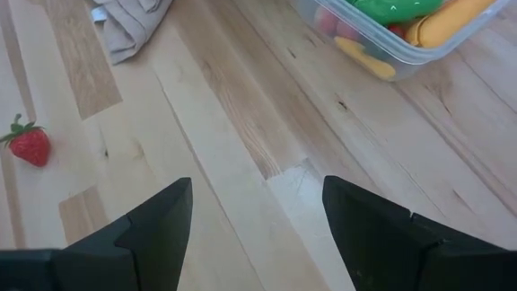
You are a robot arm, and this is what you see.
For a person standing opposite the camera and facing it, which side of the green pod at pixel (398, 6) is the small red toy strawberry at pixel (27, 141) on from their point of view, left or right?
right
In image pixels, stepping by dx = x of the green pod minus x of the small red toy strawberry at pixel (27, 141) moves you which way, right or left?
right
